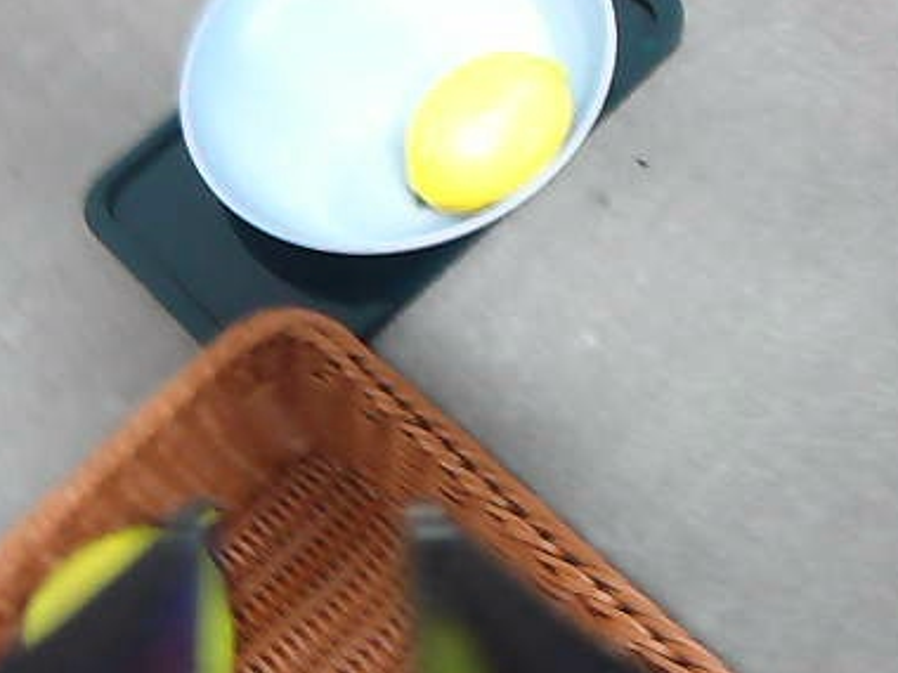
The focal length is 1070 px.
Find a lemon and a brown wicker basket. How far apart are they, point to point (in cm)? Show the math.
Lemon: at (492, 121), depth ≈ 44.1 cm
Brown wicker basket: at (294, 428), depth ≈ 44.3 cm
Offset across the image ≈ 15.1 cm
Depth offset = 44.3 − 44.1 = 0.2 cm
Straight-line distance = √(offset across the image² + depth offset²) = √(15.1² + 0.2²) = 15.1 cm
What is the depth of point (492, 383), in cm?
44.6
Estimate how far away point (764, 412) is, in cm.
41.2
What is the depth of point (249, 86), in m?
0.532
